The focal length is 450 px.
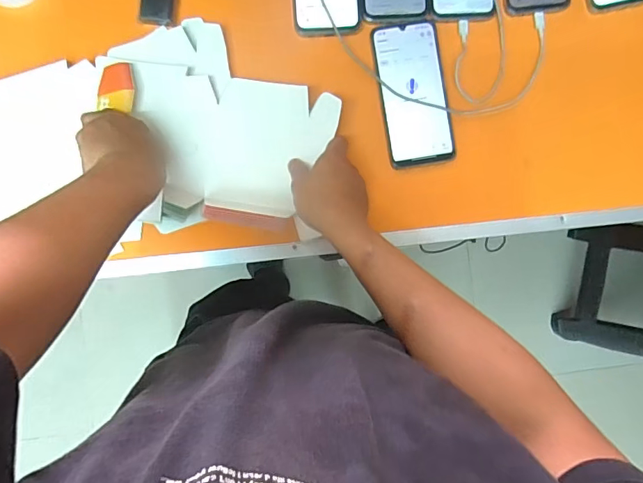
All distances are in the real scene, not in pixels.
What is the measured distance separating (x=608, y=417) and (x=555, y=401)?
1.526 meters

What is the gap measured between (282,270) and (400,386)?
1087 millimetres

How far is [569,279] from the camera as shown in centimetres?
126.2

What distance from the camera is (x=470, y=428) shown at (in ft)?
0.917

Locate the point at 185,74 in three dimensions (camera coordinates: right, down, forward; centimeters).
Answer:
(-15.6, -19.3, 54.1)

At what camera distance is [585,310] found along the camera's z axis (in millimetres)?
1203

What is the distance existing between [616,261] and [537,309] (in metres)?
0.334

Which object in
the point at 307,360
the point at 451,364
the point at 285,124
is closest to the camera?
the point at 307,360

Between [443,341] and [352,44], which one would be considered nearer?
[443,341]

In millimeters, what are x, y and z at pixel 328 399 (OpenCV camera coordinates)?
(4, 87, 251)

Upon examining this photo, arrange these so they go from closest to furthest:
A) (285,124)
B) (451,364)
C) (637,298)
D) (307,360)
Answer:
(307,360), (451,364), (285,124), (637,298)

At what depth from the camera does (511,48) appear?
0.532m

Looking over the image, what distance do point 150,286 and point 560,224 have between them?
1169 millimetres

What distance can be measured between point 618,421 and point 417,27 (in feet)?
5.166

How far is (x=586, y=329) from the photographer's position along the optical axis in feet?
3.944

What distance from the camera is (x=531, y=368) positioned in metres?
0.335

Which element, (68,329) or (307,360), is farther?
(68,329)

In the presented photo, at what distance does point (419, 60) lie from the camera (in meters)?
0.531

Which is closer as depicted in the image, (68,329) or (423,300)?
(423,300)

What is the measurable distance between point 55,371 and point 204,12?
1.115 metres

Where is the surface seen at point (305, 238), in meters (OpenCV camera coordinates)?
(-0.017, -0.004, 0.540)

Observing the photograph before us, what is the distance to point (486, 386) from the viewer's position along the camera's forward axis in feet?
1.107

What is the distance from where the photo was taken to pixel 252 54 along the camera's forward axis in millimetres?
549
